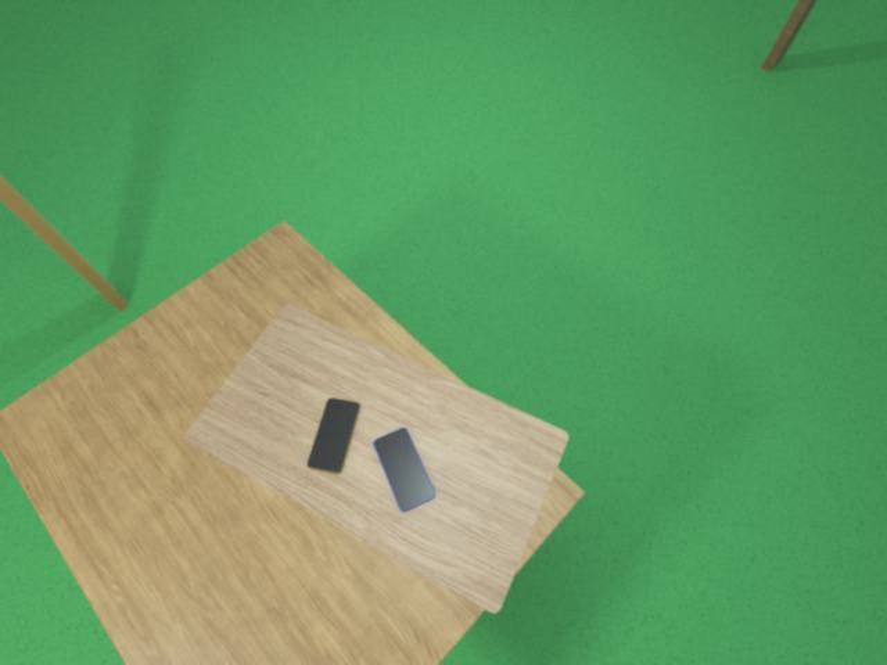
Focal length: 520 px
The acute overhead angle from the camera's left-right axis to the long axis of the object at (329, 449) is 79 deg.
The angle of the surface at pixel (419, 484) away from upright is 90 deg.
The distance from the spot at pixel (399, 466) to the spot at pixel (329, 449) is 14.1 cm.
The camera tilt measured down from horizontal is 61 deg.
